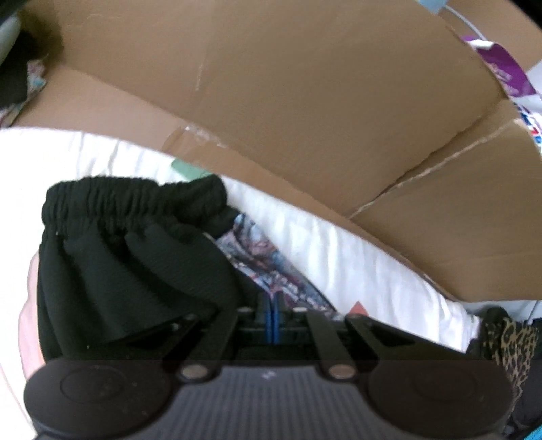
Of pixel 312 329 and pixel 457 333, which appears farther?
pixel 457 333

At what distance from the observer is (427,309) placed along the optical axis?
221mm

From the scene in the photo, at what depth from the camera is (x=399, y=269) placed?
0.763ft

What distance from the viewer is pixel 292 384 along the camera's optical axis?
5.4 centimetres

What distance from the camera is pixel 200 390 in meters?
0.051

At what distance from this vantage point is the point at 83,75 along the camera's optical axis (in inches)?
8.79

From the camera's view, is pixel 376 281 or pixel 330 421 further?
pixel 376 281

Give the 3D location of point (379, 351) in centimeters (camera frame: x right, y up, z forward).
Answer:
(3.6, -3.7, 6.8)

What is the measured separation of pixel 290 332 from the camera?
93 mm

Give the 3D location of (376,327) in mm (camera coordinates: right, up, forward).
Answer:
(42, -35, 85)

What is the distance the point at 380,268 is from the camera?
0.737 feet

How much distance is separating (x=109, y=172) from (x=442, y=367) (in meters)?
0.247

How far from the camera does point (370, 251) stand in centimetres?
22.8

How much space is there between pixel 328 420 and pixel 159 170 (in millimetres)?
211

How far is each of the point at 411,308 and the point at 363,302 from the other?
2.70 inches

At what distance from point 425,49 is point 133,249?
0.235 m

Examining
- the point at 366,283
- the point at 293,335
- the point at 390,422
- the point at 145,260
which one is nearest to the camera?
the point at 390,422

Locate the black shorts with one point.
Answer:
(136, 264)
